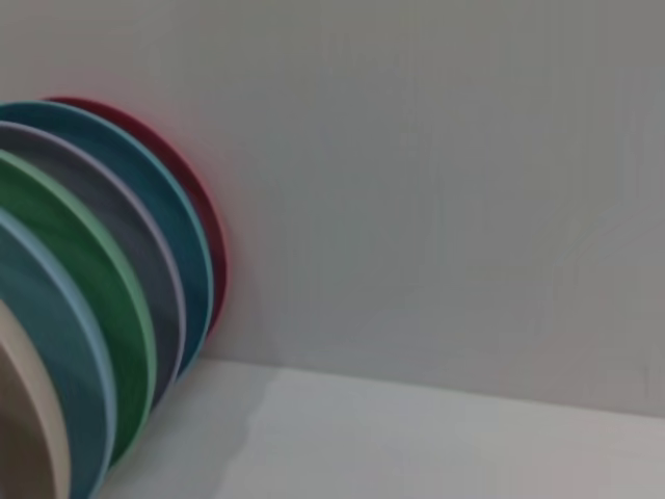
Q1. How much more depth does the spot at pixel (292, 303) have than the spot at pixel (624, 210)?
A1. Approx. 7.5 centimetres

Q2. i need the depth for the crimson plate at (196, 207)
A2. Approx. 37.8 centimetres

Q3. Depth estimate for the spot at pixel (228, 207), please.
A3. Approx. 38.7 centimetres

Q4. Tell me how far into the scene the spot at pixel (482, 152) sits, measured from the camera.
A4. Approx. 33.0 centimetres

